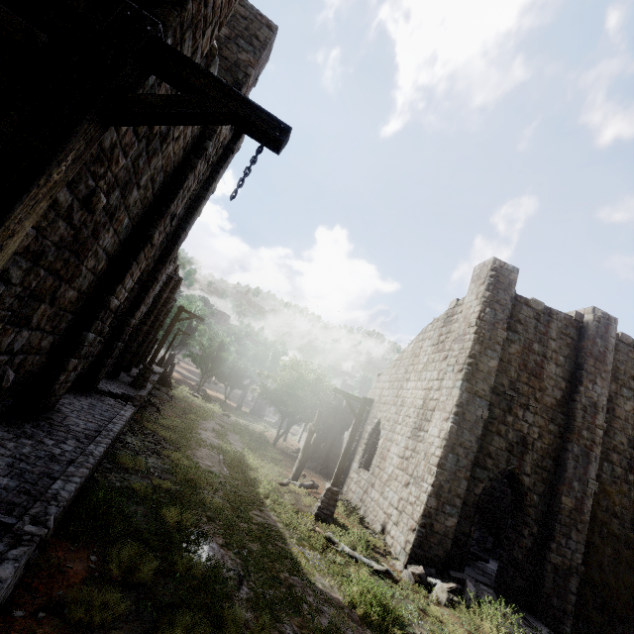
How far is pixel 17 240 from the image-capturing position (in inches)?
86.5

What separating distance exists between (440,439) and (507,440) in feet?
9.56

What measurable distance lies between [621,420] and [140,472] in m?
18.4

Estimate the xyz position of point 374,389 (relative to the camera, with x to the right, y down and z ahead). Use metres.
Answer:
(3.96, 4.98, 21.67)

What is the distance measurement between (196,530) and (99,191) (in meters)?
6.99

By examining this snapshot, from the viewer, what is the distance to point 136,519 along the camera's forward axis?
21.7ft

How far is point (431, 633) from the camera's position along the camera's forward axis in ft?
22.2

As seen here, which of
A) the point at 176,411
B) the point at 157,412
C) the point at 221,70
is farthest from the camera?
the point at 176,411

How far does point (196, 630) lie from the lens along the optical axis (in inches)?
169

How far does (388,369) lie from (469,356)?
8.66 m

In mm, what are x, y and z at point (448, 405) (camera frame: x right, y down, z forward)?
(5118, 3457, 12359)

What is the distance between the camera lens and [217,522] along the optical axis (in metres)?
7.88

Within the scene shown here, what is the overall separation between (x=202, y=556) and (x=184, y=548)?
1.25ft

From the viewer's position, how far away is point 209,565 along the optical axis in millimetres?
5992

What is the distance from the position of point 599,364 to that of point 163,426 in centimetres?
2049

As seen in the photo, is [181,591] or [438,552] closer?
[181,591]

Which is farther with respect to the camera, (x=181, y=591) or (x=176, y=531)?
(x=176, y=531)

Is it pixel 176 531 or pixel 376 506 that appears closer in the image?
pixel 176 531

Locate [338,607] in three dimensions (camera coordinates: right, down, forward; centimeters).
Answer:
(43, 584, 636)

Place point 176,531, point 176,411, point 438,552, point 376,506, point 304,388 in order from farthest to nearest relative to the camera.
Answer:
1. point 304,388
2. point 176,411
3. point 376,506
4. point 438,552
5. point 176,531

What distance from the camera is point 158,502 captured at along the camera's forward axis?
749 centimetres

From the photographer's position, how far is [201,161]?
9.02 m

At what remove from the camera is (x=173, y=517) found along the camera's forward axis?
704 cm
